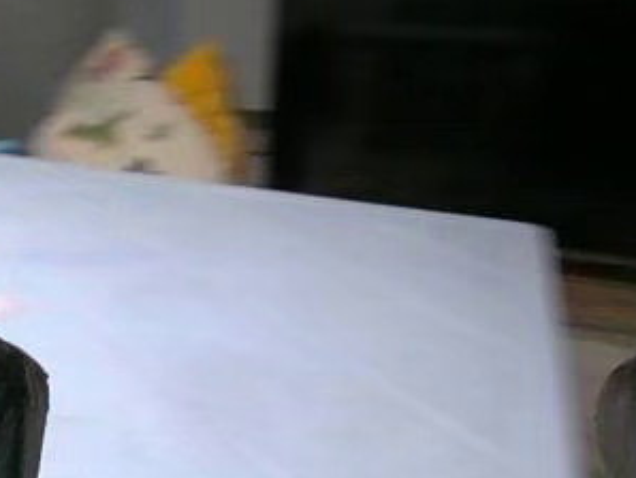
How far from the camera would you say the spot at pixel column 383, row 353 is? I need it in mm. 558 mm
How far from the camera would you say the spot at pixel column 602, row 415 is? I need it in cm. 10 cm
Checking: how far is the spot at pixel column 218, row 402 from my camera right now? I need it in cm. 48 cm
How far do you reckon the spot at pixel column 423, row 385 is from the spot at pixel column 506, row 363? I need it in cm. 7 cm
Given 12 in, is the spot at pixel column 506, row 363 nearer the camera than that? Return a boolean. False
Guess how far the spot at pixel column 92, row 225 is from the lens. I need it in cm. 80 cm
